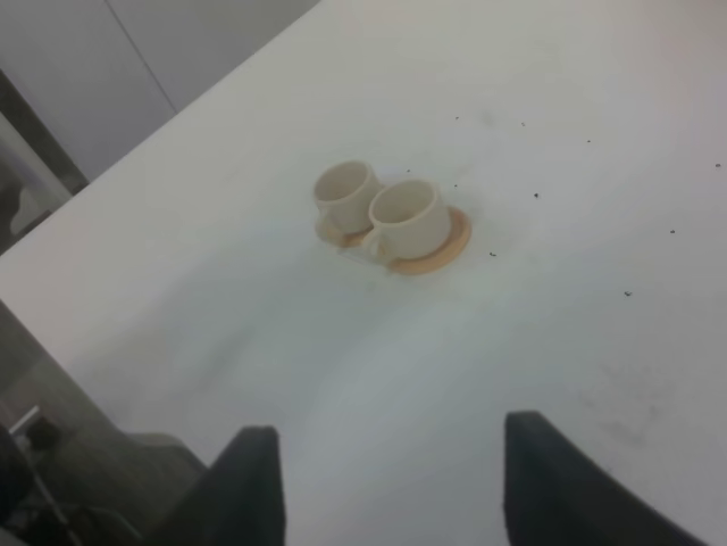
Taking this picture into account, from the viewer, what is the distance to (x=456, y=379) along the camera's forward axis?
1.425ft

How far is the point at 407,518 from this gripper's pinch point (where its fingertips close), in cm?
27.8

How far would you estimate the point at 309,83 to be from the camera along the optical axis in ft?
2.85

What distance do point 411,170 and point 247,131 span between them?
284 mm

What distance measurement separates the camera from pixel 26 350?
1.97 metres

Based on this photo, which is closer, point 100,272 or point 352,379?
point 352,379

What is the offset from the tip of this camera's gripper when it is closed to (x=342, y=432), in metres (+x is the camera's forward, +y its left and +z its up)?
(0.318, 0.017, -0.068)

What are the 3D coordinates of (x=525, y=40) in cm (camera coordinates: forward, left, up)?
(73.0, -17.3, 25.1)

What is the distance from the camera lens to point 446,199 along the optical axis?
578 millimetres

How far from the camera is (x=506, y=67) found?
70.5 cm

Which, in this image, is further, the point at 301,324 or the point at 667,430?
the point at 301,324

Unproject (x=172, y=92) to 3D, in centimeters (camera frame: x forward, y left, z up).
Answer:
(183.9, 50.6, 49.3)

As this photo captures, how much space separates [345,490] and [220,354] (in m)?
0.18

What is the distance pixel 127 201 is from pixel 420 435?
0.54m

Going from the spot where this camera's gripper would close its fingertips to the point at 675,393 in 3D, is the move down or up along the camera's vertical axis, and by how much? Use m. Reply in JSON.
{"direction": "down", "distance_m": 0.031}

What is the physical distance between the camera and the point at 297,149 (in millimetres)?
751

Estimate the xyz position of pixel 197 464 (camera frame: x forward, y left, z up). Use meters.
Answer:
(0.464, 0.111, -0.126)

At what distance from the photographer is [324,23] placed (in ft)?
3.31

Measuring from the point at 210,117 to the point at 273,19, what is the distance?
2.785ft

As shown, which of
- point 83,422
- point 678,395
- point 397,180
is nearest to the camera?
point 678,395

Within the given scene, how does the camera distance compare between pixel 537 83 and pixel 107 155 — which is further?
pixel 107 155

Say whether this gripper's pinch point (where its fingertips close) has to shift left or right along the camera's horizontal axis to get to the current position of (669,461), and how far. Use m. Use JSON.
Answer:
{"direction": "right", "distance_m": 0.043}

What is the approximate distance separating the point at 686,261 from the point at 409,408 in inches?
7.76

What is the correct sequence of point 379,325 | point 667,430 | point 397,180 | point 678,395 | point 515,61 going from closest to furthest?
point 667,430 → point 678,395 → point 379,325 → point 397,180 → point 515,61

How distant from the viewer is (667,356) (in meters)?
0.39

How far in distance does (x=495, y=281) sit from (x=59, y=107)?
5.951ft

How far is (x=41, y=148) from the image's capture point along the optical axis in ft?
6.83
